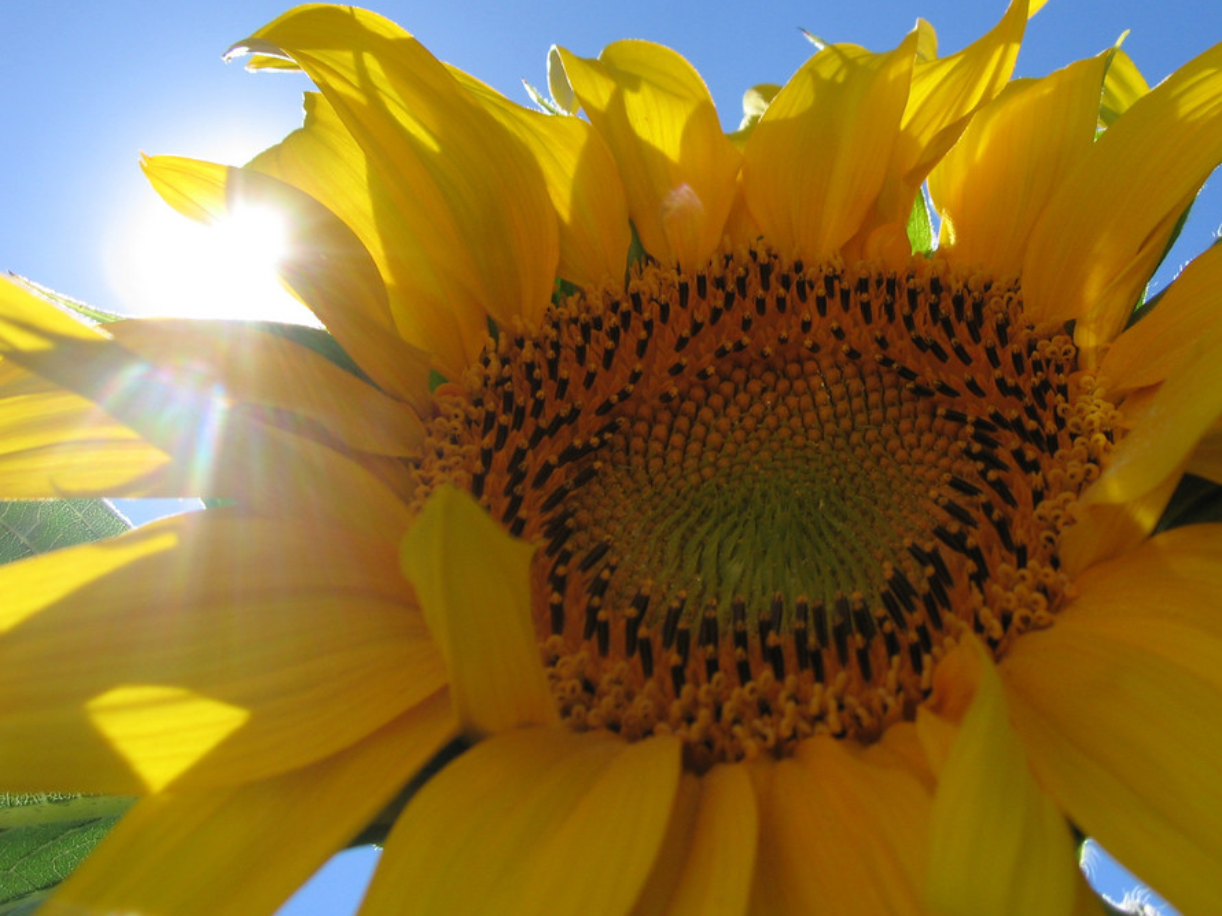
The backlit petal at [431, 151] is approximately 26 mm in width.
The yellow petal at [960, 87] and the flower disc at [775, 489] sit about 87 mm from each other.
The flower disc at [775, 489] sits 334 mm from the camera.
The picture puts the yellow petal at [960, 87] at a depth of 335 mm.
